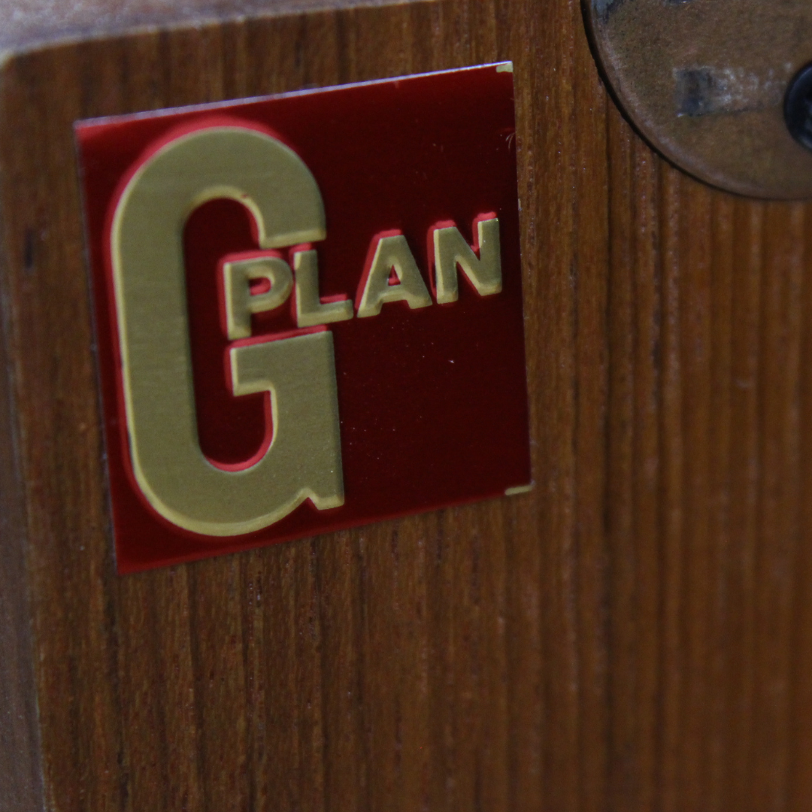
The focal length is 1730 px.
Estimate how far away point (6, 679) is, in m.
0.105
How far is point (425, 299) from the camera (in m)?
0.106
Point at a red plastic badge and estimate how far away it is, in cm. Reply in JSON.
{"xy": [307, 312], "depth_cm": 10.3}
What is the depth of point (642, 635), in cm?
12.3
